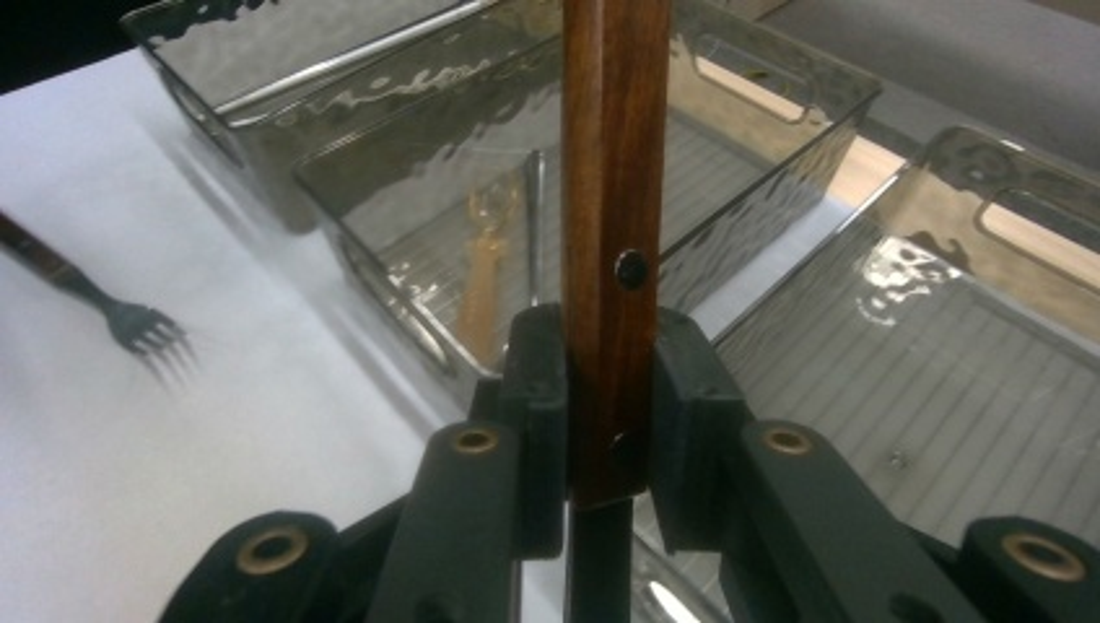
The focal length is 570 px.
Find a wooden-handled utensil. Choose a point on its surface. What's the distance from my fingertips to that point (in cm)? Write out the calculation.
Where the fingertips would meet: at (594, 345), depth ≈ 11.2 cm
Wooden-handled utensil: at (616, 195), depth ≈ 7.7 cm
Ahead = object depth − fingertip depth = 7.7 − 11.2 = -3.5 cm
Right of the fingertips ≈ 0.0 cm
Down from the fingertips ≈ -2.2 cm
Straight-line distance = √(ahead² + right² + down²) = √((-3.5)² + 0.0² + (-2.2)²) = 4.1 cm
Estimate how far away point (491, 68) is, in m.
0.300
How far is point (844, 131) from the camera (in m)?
0.285
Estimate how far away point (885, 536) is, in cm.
5.2
